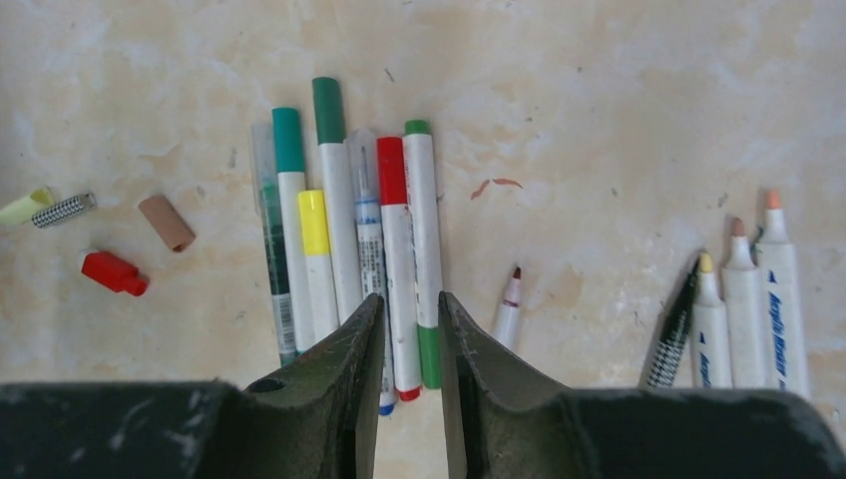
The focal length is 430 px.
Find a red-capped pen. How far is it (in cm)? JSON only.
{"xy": [399, 239], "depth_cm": 19.4}
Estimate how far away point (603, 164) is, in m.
0.184
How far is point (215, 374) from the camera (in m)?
0.233
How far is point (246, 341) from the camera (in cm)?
22.7
